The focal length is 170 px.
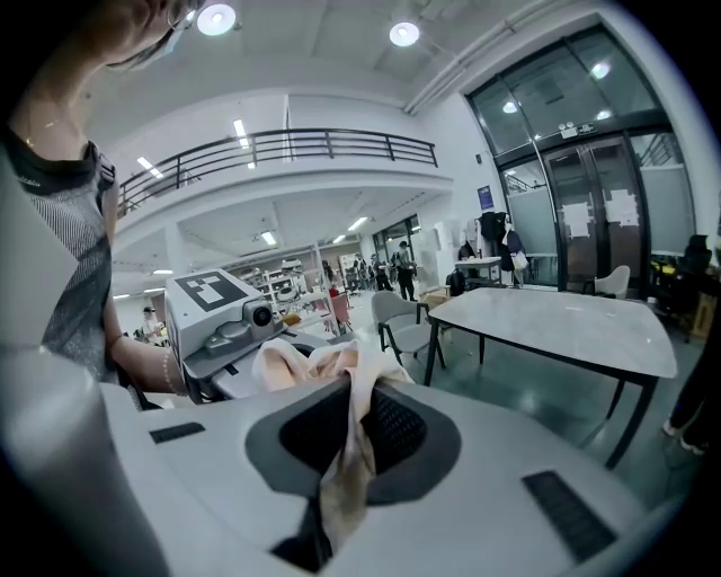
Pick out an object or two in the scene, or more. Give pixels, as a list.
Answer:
- tablecloth (347,445)
- table (563,320)

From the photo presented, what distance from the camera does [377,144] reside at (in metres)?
2.734

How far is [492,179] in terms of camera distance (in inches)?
94.00

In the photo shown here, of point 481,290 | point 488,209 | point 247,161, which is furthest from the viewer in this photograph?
point 488,209

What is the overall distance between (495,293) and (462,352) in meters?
0.982

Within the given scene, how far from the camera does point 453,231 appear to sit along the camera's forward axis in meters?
3.487

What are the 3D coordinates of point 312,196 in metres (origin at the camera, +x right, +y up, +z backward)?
(-0.797, 1.665, -2.640)

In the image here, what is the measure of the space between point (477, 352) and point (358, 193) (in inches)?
132.16

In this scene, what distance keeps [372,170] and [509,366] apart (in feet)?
11.023

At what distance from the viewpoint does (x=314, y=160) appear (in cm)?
228.2

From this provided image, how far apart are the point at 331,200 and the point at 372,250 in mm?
2448

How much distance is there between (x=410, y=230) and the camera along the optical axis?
16.330 feet

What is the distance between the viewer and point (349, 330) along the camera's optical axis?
11.601 feet

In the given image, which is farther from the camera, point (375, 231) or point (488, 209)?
point (375, 231)

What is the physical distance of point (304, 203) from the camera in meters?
3.168

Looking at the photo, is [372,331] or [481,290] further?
[372,331]

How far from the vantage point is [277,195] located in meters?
2.222

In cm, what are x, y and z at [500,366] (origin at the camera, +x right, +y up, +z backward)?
(130.5, -67.5, -123.1)
